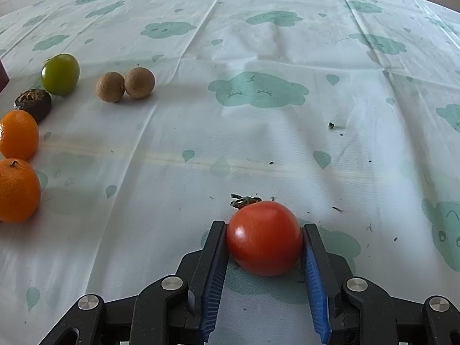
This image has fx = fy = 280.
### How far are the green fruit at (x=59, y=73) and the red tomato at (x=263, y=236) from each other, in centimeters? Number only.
20.6

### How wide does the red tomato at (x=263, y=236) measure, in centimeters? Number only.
2.9

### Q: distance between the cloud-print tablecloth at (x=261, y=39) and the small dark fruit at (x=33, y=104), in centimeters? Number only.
20.9

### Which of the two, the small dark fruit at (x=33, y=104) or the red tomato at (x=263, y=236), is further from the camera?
small dark fruit

